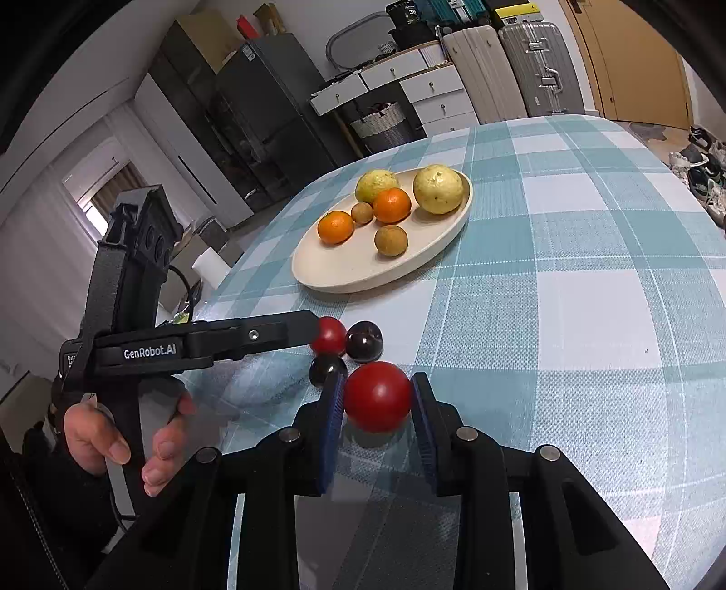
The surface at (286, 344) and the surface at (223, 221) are 357.4 centimetres apart.
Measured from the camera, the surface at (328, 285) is 21.6 centimetres away.
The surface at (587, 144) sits 23.1 centimetres from the camera.
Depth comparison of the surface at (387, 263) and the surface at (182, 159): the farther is the surface at (182, 159).
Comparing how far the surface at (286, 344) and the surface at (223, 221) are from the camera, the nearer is the surface at (286, 344).
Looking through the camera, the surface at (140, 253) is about 11.9 centimetres away.
